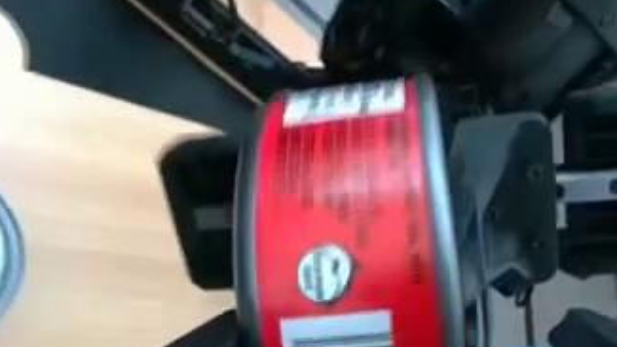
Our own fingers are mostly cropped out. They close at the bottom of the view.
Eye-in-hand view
Q: to point at the red tuna tin at (355, 270) how must the gripper move in left right and up down
Roughly is fine. Don't use digits.
A: left one centimetre; up two centimetres
